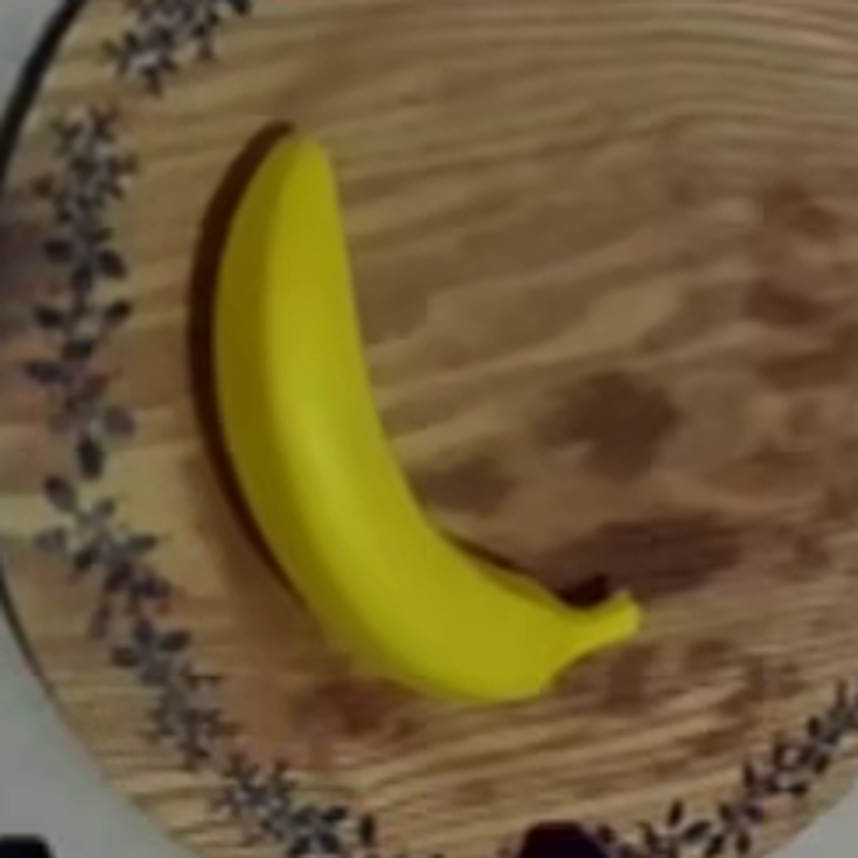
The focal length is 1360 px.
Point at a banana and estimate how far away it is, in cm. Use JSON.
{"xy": [327, 446], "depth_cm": 30.2}
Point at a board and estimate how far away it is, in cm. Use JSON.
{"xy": [660, 236], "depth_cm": 34.0}
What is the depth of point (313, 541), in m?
0.306
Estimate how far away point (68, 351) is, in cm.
30.2
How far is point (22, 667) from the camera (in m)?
0.323
